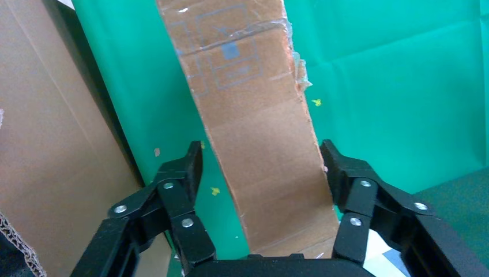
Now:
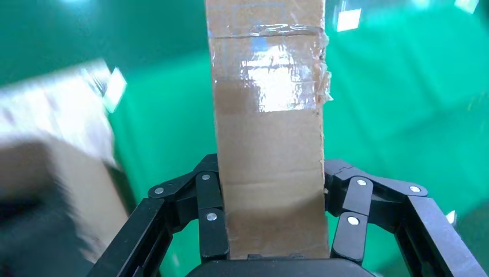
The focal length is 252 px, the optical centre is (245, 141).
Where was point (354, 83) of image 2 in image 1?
out of view
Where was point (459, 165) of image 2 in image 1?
out of view
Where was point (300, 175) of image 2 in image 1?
moved
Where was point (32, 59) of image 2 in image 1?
out of view
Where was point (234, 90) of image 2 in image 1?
moved
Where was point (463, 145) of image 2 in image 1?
out of view
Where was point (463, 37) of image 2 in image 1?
out of view
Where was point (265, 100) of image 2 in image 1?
moved
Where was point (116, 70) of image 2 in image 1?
out of view
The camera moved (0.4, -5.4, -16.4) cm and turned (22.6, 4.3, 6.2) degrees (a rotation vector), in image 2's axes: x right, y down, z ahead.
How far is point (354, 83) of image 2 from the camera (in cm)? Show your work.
Match in image 1: out of view, so can't triangulate
Depth ≈ 62.1 cm
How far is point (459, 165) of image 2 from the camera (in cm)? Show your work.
Match in image 1: out of view, so can't triangulate
Depth ≈ 68.2 cm
